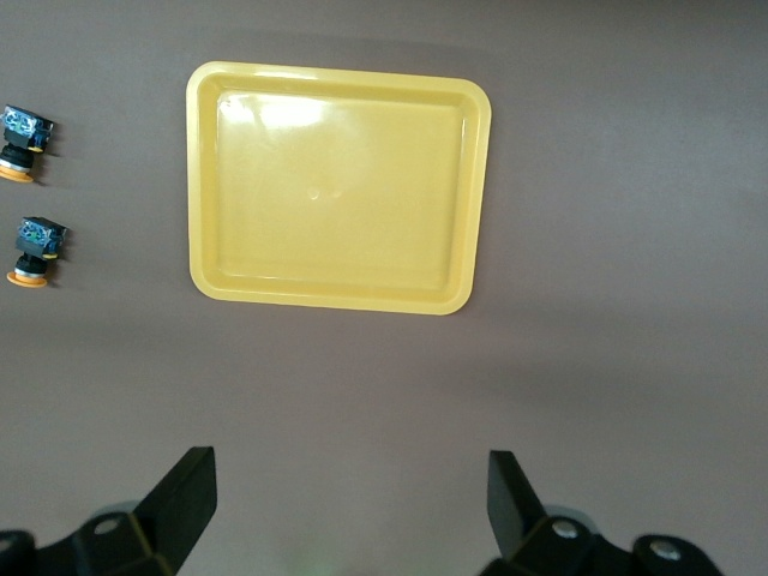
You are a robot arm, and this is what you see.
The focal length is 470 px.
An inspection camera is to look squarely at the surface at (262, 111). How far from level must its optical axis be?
Around 89°.

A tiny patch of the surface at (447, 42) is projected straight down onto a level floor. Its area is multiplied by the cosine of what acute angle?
Around 0°.

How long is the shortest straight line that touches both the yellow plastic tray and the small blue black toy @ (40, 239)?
Around 0.160 m.

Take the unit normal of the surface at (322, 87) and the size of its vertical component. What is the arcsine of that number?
Around 23°.

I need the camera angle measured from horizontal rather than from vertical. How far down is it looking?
Around 78°.

